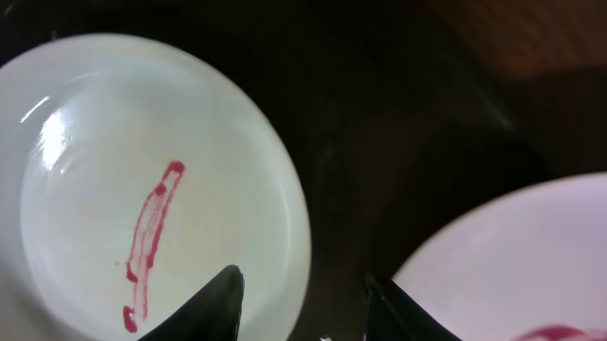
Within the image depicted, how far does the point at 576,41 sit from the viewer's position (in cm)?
14.1

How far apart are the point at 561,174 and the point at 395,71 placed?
93 millimetres

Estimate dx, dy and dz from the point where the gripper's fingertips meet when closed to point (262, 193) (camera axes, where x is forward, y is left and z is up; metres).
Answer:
(0.062, 0.019, 0.022)

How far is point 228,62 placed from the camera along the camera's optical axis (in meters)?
0.153

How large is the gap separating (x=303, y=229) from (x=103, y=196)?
11.0 cm

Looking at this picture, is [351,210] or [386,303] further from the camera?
[351,210]

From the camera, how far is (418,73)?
0.146m

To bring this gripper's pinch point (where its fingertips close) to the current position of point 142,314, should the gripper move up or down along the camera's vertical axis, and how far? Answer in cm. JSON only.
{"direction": "down", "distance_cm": 4.6}

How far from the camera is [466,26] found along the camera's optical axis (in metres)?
0.143

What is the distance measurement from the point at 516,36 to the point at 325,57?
0.089m

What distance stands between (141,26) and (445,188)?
17.2 centimetres

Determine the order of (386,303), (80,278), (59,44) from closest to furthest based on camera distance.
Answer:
1. (386,303)
2. (59,44)
3. (80,278)

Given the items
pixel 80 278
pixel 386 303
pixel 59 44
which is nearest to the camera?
pixel 386 303

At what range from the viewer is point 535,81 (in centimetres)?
14.3

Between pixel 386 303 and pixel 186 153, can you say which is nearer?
pixel 386 303

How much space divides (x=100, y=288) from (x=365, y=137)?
168 mm

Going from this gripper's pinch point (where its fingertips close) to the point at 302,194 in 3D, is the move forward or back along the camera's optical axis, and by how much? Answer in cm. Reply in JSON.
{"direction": "forward", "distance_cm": 6.0}

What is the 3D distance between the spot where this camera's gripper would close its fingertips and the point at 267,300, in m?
0.073

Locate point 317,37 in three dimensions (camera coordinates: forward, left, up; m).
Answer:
(0.148, -0.008, 0.064)

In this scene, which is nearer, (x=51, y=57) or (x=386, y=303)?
(x=386, y=303)

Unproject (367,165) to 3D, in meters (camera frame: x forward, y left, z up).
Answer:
(0.152, -0.033, 0.002)

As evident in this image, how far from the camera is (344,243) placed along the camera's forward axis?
6.17 inches

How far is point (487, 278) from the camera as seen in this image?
14.0cm

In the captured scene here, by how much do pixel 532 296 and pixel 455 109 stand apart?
0.093m

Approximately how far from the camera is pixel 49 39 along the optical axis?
0.524ft

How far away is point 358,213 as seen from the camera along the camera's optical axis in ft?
0.507

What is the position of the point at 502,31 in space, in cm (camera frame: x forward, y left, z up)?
(14.2, -9.4, 6.4)
